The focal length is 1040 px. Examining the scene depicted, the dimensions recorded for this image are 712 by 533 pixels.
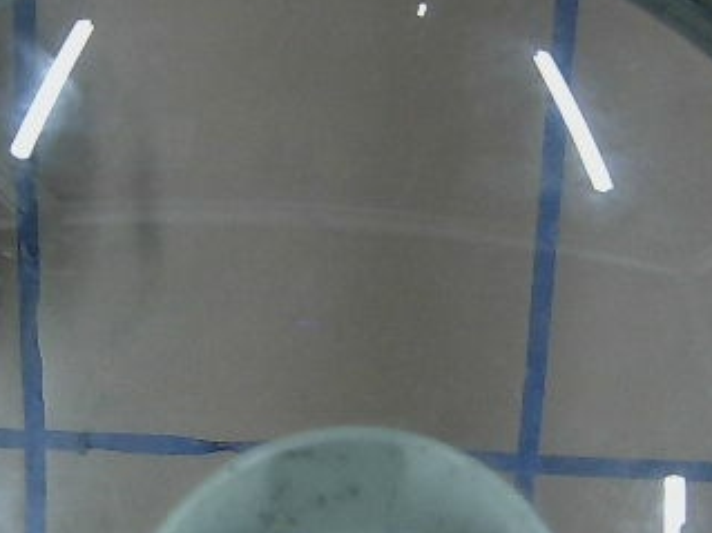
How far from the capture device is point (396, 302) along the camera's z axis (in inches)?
18.80

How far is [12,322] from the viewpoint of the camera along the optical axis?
47.2cm

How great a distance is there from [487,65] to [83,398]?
0.791 ft

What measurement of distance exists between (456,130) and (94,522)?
257mm

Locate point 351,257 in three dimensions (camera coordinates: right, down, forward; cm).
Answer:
(-0.2, -0.4, 47.1)

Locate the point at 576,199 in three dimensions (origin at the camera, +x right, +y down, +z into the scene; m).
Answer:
(0.094, -0.029, 0.453)

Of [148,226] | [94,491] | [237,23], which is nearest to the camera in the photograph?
[237,23]

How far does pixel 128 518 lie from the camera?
50.0 cm

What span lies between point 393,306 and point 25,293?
0.170m

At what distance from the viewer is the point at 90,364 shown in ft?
1.587

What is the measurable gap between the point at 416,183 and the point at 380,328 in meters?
0.070

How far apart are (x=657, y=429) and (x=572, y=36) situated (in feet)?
0.627

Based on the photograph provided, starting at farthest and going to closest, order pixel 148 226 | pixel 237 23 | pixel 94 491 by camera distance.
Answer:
pixel 94 491
pixel 148 226
pixel 237 23

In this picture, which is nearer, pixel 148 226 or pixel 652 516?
pixel 148 226

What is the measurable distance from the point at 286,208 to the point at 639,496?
0.709 ft

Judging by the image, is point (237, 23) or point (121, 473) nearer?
point (237, 23)

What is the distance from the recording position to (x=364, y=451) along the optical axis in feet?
0.484

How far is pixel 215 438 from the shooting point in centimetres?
49.1

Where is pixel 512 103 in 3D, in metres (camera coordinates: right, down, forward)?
(0.065, -0.068, 0.441)

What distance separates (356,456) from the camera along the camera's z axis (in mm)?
147

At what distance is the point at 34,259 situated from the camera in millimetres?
462

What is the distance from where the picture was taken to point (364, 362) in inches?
19.05
